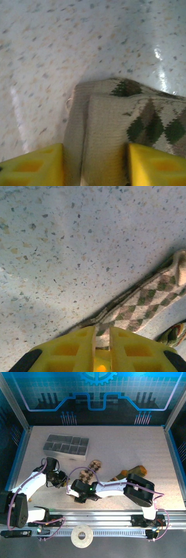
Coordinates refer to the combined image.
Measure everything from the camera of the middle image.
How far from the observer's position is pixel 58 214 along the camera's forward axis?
8.9 cm

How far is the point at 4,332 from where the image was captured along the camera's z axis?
118 mm

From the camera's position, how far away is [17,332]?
124mm

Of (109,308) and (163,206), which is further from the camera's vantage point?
(109,308)

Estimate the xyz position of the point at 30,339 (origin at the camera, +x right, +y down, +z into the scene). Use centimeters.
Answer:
(-5.4, 5.3, 13.4)

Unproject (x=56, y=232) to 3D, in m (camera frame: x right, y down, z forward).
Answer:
(-0.022, -0.029, 0.094)

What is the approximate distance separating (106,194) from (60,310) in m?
0.095

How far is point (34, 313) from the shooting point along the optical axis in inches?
4.74

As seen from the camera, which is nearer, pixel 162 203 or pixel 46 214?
pixel 46 214

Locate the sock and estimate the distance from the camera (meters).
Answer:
(143, 298), 0.161 meters

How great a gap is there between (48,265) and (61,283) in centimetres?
1.9

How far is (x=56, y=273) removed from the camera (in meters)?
0.109

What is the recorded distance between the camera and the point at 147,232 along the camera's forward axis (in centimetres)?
12.6

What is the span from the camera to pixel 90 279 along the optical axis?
0.416 ft

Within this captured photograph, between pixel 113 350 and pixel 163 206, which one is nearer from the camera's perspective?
pixel 113 350

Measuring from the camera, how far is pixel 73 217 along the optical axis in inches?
3.67

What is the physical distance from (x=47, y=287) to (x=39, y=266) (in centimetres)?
1.9

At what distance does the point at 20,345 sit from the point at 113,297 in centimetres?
9.5
